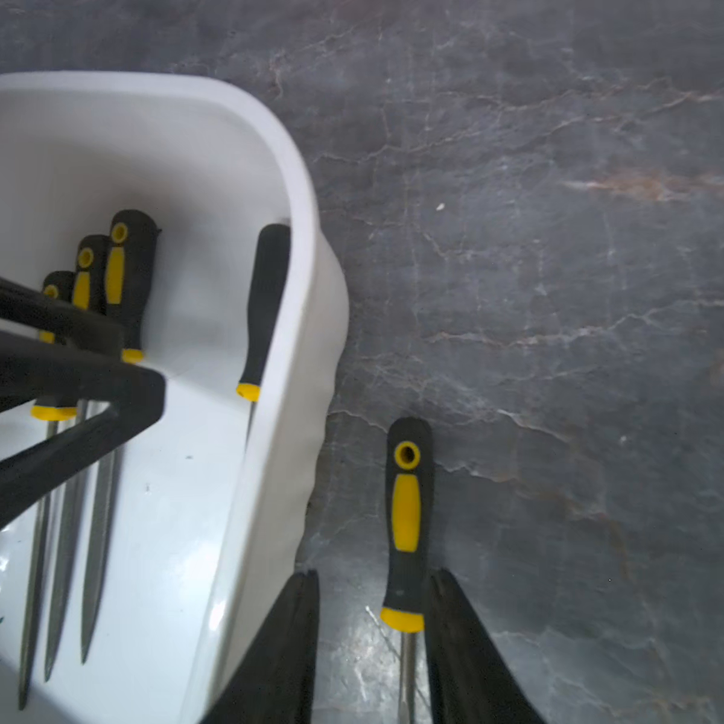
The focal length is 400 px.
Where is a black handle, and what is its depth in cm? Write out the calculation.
Pixel: (271, 260)
Edge pixels: (250, 400), (277, 224)
Size in the image = sqrt((277 - 250)^2 + (400 - 224)^2) = 178 px
Actual size: about 6.0 cm
Distance from the camera = focal length * actual size / size in the image = 400 * 6.0 / 178 = 13.5 cm
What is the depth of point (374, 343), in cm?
15.4
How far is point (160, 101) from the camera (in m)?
0.115
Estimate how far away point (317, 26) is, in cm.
18.0
